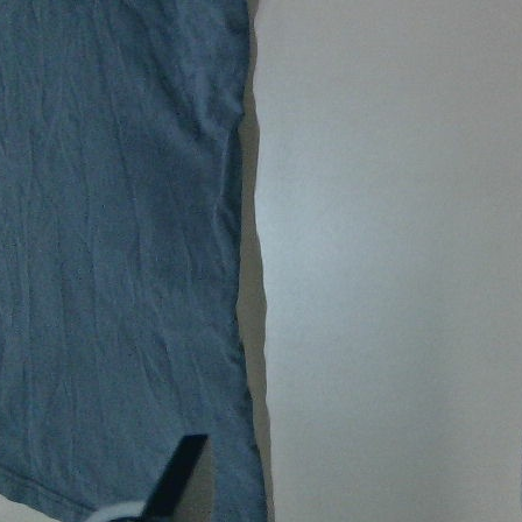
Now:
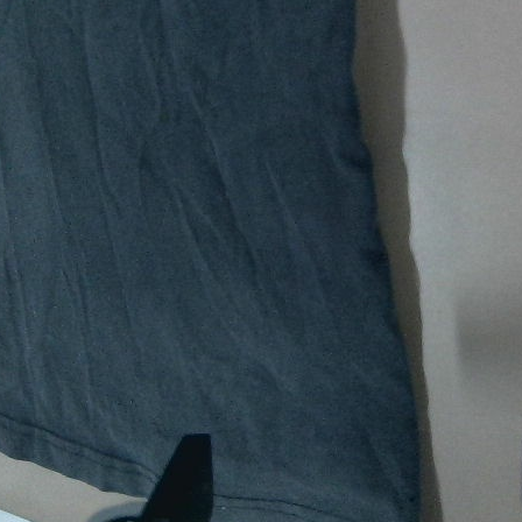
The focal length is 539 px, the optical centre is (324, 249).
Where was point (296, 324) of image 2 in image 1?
hidden
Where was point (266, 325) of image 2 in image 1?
hidden
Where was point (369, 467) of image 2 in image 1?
out of view
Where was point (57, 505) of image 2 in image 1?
out of view
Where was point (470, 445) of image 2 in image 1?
out of view
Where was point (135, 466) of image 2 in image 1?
out of view
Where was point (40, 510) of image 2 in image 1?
out of view
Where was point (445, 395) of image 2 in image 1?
out of view
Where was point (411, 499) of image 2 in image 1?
out of view
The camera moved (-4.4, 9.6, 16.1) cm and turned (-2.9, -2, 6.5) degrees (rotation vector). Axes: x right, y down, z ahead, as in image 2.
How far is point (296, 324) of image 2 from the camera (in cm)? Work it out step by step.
Match in image 1: hidden, so can't triangulate
Estimated depth ≈ 21.3 cm
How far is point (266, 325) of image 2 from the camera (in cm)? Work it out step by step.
Match in image 1: hidden, so can't triangulate
Estimated depth ≈ 22.0 cm
